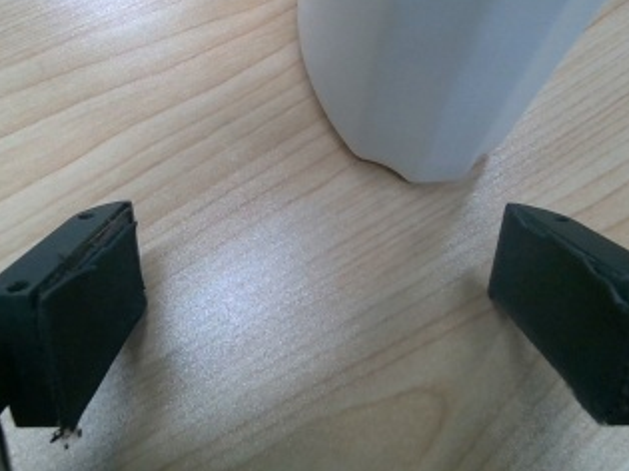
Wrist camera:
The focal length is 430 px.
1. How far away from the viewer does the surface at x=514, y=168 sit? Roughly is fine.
12 centimetres.
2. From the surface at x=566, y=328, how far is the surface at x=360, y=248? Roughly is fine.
About 5 centimetres.
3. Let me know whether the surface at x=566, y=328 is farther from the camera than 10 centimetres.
No
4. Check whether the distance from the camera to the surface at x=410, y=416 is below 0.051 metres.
No
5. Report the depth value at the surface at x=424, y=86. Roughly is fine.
It's about 9 centimetres away.
